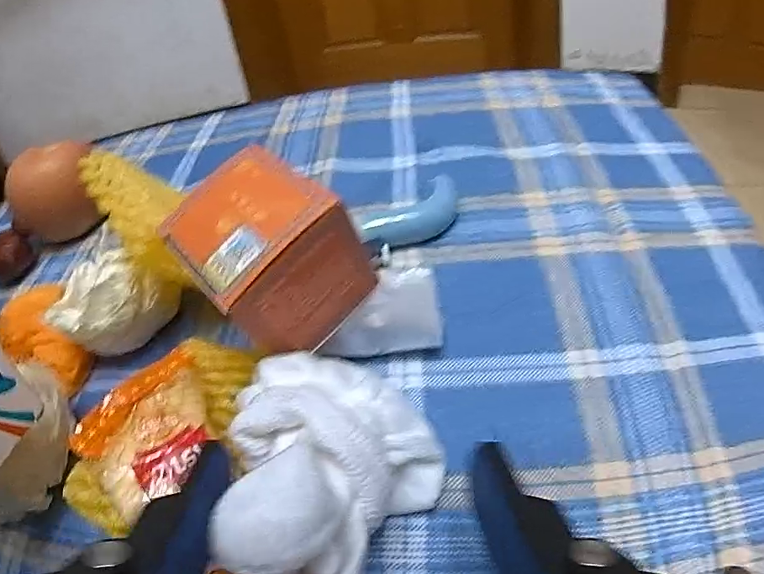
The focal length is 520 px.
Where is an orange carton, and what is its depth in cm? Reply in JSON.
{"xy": [266, 241], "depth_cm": 13.5}
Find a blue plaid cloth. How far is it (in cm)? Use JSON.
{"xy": [650, 371], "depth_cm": 16.6}
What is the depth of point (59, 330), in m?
0.19
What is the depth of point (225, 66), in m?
1.42
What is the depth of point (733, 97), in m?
1.42
